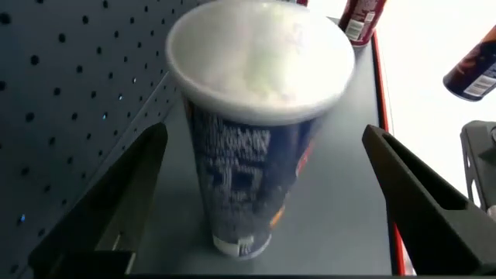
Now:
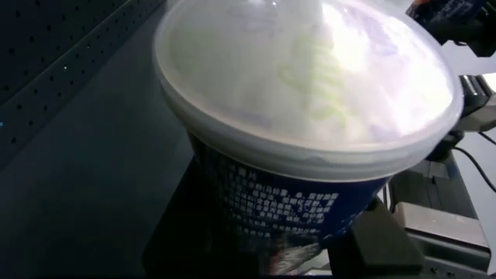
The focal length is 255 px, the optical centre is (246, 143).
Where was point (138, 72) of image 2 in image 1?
hidden
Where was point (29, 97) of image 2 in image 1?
[151, 105]
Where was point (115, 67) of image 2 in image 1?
hidden
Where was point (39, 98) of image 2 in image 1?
[156, 105]
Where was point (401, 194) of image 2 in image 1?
[494, 198]
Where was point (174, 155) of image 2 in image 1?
hidden
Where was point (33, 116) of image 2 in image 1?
[152, 122]
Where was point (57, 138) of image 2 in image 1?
[170, 141]
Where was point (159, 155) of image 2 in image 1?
hidden
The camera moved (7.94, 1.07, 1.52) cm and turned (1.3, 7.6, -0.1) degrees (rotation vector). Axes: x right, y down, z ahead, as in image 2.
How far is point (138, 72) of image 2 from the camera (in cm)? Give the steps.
In image 1: hidden, so can't triangulate
Estimated depth ≈ 39.1 cm
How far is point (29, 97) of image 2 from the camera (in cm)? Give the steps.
In image 1: (151, 105)
Lens distortion: small
With the camera's turn undone = (151, 105) rotated by (-1.3, -7.6, 0.1) degrees = (111, 109)
Parallax in x = 111 - 29 = 82 px
Pixels from centre = 111 - 246 = -135 px
Depth = (focal length * move right - pixels from centre * move ahead) / parallax = (255 * 7.94 - (-135) * 1.52) / 82 = (2024.7 - (-205.2)) / 82 = 2229.9 / 82 = 27.2 cm
